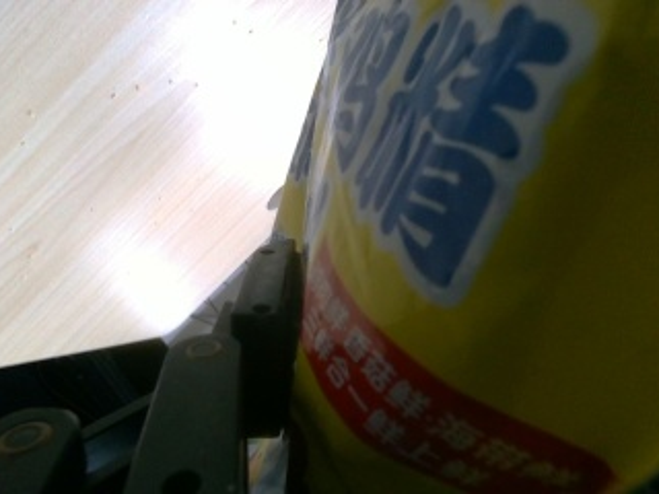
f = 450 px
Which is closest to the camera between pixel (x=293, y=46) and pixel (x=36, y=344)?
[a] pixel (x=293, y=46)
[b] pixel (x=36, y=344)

[a]

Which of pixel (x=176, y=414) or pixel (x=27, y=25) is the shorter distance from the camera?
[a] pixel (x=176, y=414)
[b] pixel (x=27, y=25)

[a]

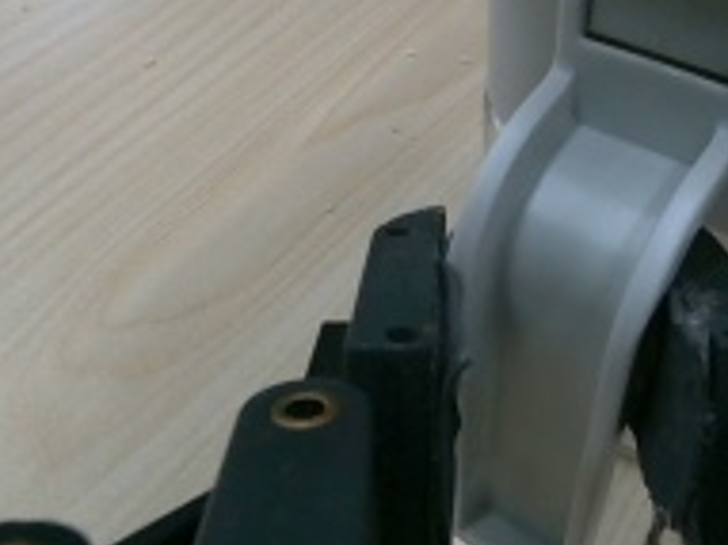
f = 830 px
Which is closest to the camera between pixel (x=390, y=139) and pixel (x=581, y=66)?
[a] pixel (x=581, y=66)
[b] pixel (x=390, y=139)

[a]

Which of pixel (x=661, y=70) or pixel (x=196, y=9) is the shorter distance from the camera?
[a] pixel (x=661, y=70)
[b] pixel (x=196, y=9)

[a]

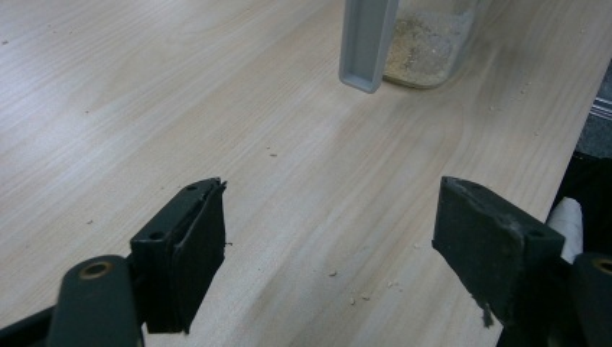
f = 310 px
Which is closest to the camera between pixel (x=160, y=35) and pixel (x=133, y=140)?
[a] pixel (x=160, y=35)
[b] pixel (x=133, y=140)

[b]

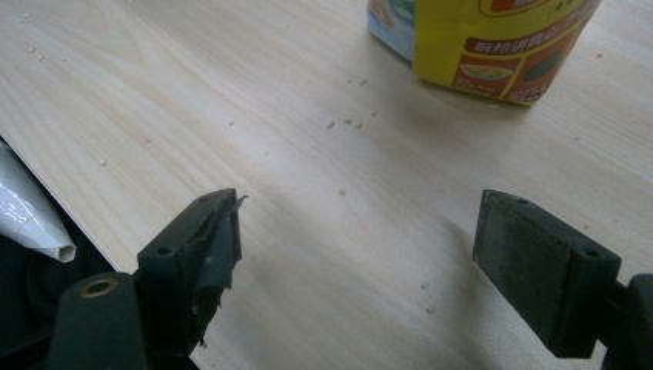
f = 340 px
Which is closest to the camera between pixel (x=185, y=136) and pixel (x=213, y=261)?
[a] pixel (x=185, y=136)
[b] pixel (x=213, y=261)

[b]

